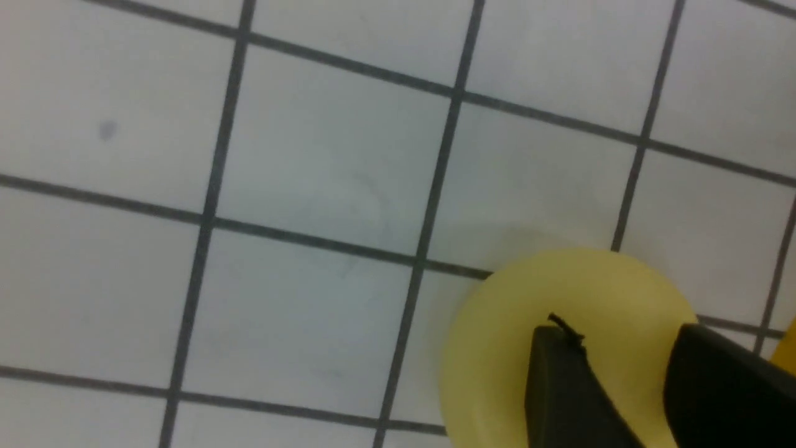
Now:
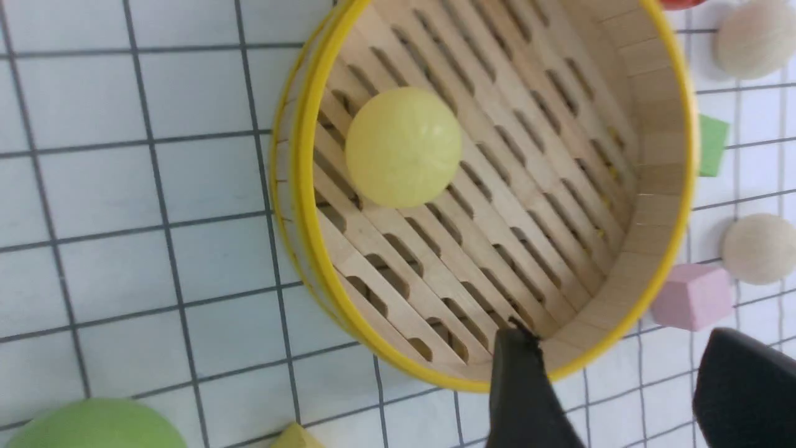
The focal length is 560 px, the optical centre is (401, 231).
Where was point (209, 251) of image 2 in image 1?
out of view
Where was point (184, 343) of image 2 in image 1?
out of view
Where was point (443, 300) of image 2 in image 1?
out of view
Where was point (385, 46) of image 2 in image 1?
out of view
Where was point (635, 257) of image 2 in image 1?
out of view
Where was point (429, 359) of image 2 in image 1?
out of view
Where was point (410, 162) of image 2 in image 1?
out of view
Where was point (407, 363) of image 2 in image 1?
out of view
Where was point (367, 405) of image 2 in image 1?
out of view
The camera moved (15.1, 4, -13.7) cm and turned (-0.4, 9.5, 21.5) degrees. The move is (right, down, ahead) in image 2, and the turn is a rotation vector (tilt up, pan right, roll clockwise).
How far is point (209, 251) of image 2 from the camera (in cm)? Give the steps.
Match in image 1: out of view, so can't triangulate
Estimated depth ≈ 30.1 cm
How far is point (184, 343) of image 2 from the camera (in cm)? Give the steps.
Match in image 1: out of view, so can't triangulate
Estimated depth ≈ 30.0 cm
